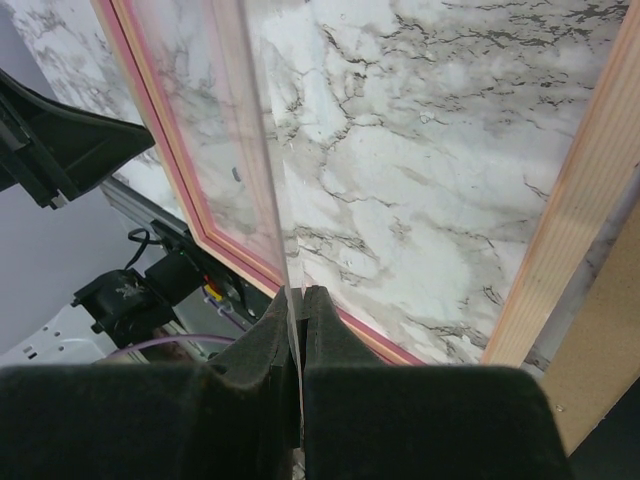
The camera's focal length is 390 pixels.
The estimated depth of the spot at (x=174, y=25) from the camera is 25.7 centimeters.
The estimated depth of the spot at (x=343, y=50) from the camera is 18.0 centimeters.
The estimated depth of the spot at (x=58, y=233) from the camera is 67.8 centimeters.
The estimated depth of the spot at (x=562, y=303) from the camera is 18.2 centimeters.
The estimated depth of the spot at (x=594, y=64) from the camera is 12.1 centimeters.
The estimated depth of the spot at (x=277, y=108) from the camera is 23.8 centimeters.
